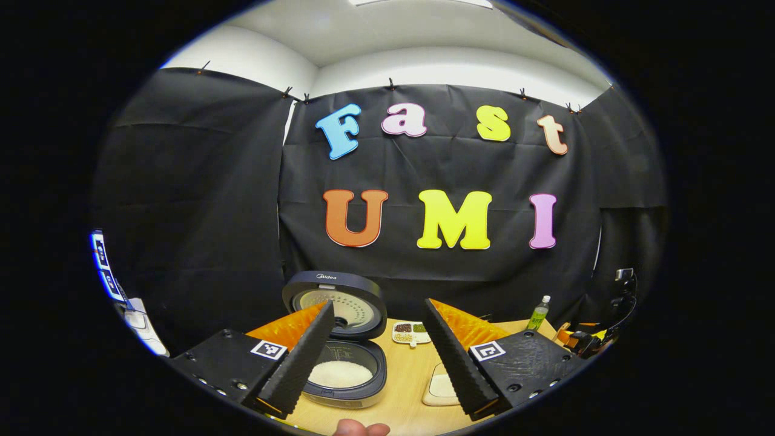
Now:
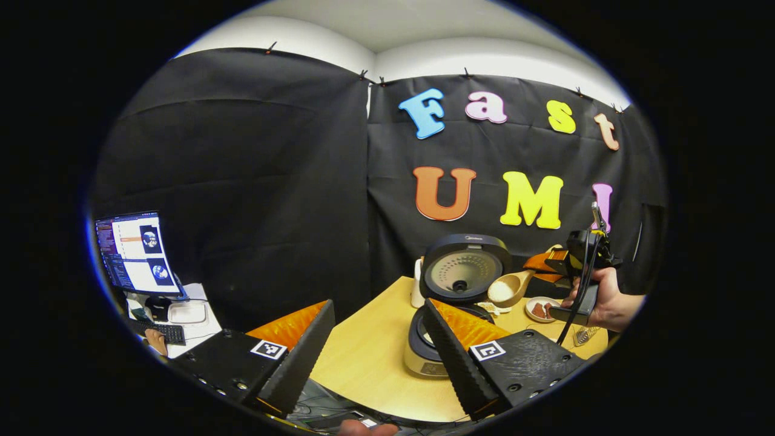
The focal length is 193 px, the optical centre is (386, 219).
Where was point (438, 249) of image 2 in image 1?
[290, 286]
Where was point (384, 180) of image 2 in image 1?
[295, 205]
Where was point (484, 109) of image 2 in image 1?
[402, 122]
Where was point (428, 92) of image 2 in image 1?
[346, 108]
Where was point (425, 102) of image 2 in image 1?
[341, 119]
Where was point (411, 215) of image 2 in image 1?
[321, 241]
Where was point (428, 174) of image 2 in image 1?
[338, 197]
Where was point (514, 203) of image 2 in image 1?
[432, 224]
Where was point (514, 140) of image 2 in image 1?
[433, 154]
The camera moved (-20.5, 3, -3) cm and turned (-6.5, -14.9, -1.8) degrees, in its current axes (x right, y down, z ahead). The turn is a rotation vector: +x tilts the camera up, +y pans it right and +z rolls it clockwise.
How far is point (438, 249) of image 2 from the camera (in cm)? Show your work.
In image 1: (290, 286)
Lens distortion: too large to triangulate
Depth ≈ 39.0 cm
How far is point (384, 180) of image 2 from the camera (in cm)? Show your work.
In image 1: (295, 205)
Lens distortion: too large to triangulate
Depth ≈ 103.2 cm
